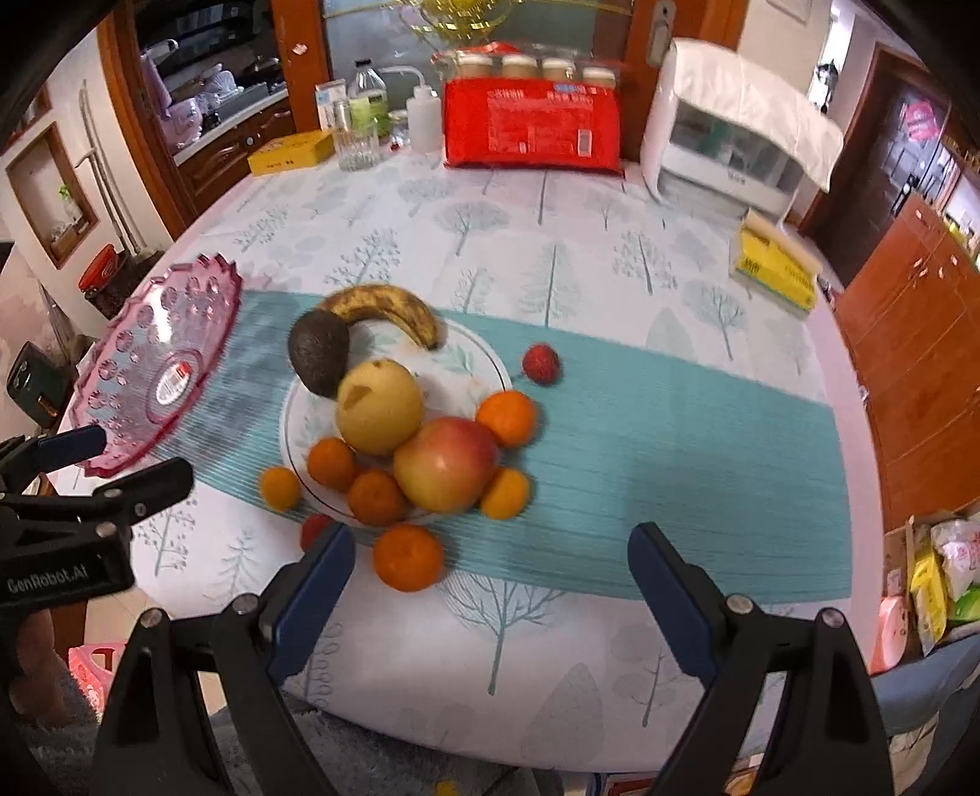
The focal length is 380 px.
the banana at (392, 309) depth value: 32.5cm.
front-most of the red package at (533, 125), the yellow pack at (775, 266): The yellow pack.
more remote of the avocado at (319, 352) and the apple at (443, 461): The avocado.
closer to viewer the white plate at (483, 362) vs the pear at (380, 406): The pear.
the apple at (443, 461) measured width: 6.9cm.
